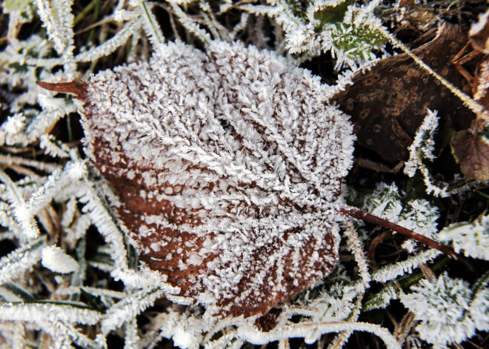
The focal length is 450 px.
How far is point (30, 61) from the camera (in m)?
0.12
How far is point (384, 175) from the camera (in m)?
0.10
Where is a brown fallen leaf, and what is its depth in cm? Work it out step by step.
Location: (407, 95)
Opposite edges: (358, 135), (466, 42)
Size in pixels = √((466 - 358)² + (135 - 42)²) = 143 px
Physical size ≈ 3.1 cm
Distance from the camera = focal length · physical size / size in pixels = 450 · 3.1 / 143 = 9.8 cm
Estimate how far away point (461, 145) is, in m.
0.09
